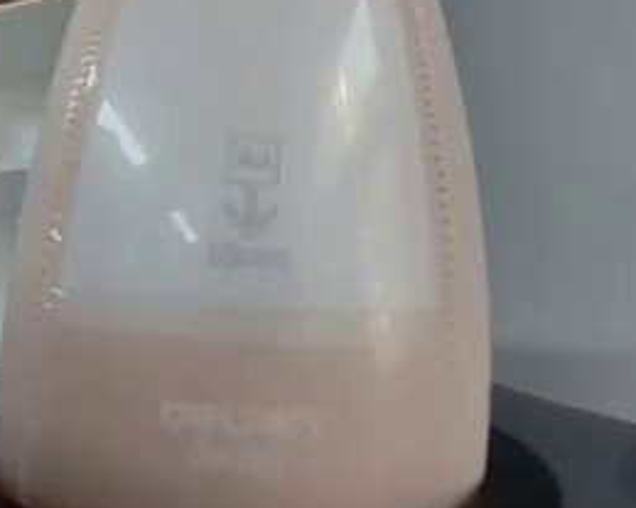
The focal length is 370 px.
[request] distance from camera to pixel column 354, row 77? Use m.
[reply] 0.075 m
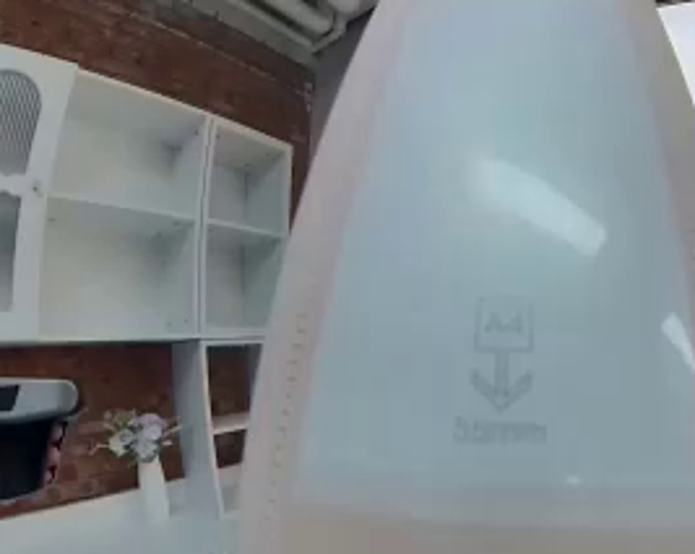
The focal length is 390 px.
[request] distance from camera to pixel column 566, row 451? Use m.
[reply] 0.048 m
